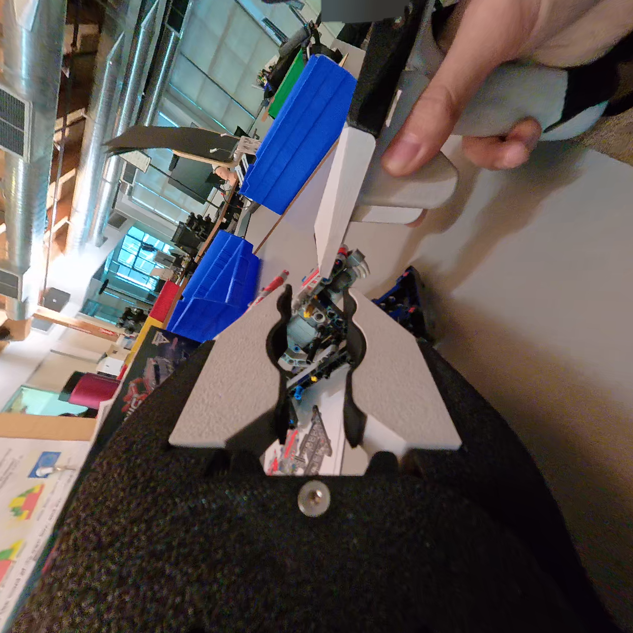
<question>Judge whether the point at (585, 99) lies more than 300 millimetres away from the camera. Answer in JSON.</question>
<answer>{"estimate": false}</answer>
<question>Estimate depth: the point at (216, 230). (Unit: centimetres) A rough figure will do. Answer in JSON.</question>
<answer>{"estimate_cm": 308}</answer>
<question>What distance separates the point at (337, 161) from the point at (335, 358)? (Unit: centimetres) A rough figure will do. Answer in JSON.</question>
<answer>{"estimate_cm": 11}</answer>
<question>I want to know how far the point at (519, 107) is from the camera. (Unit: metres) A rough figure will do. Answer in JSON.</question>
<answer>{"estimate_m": 0.13}</answer>
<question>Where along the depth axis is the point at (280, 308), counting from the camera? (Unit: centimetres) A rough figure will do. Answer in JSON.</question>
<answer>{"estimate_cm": 12}</answer>
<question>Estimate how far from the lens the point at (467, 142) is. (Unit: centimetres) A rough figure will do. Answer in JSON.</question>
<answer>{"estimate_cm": 15}</answer>
